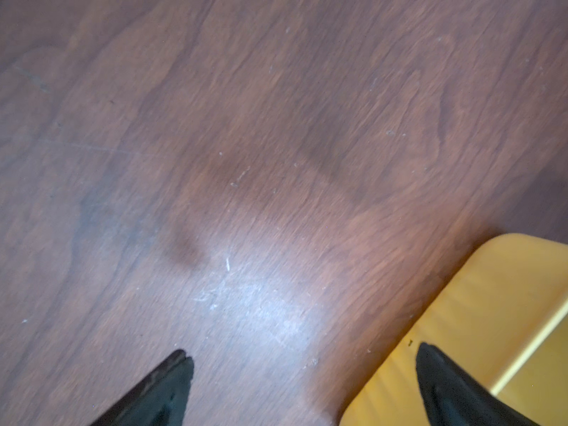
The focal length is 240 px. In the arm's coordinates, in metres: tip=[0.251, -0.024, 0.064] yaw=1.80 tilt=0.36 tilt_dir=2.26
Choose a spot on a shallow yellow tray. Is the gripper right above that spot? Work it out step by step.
Shallow yellow tray: at (540, 317)
Where the gripper would land: (281, 280)
Error right in the picture ≈ 0.123 m
Error up in the picture ≈ -0.008 m
Picture right, in the arm's axes = (cos(yaw), sin(yaw)) = (cos(1.80), sin(1.80)) = (-0.227, 0.974)
Picture up, in the arm's axes = (-sin(yaw), cos(yaw)) = (-0.974, -0.227)
Move = error right × picture right + error up × picture up = 0.123 × (-0.227, 0.974) + (-0.008) × (-0.974, -0.227) = (-0.020, 0.122) m
Goal = tip + move = (0.251, -0.024) + (-0.020, 0.122) = (0.231, 0.098) m
Length of the move = √((-0.020)² + 0.122²) = 0.124 m
Lined up (within 0.02 m)? 0.124 ≥ 0.02, so no
